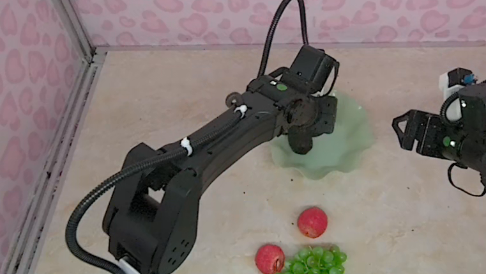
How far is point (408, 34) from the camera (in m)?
1.250
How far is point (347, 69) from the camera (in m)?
1.189
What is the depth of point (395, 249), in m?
0.897
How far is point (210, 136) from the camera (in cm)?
57.6
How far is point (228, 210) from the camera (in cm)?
96.3
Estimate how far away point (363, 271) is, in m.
0.870
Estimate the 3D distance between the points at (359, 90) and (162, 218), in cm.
71.3
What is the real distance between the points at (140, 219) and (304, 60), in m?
0.334
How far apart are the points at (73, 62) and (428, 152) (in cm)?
92.2
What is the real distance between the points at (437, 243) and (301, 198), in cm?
27.5
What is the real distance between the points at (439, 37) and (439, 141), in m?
0.576
